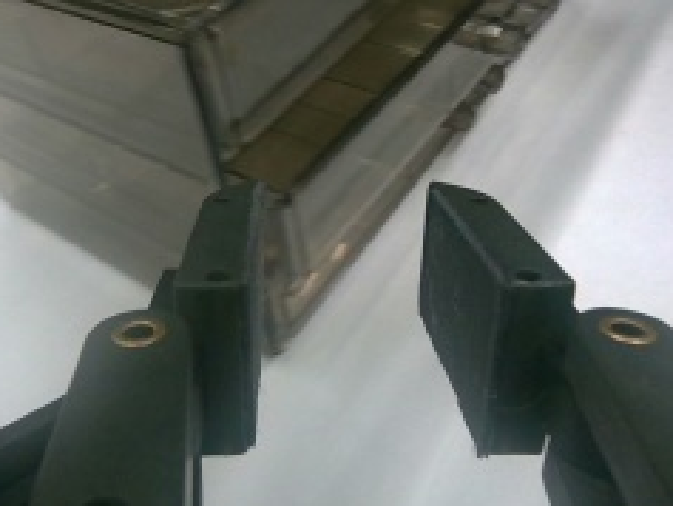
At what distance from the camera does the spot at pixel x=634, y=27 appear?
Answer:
I'd say 28.0 cm.
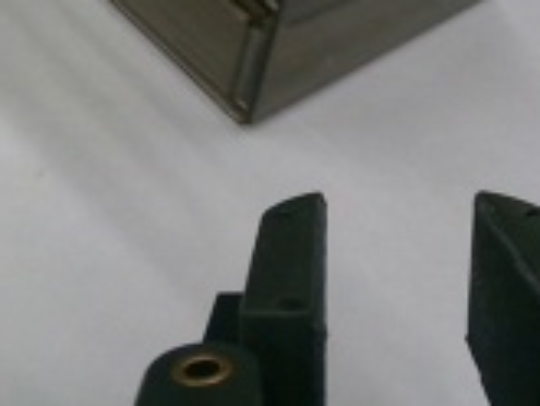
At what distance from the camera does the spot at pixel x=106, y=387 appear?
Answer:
I'd say 15.0 cm.
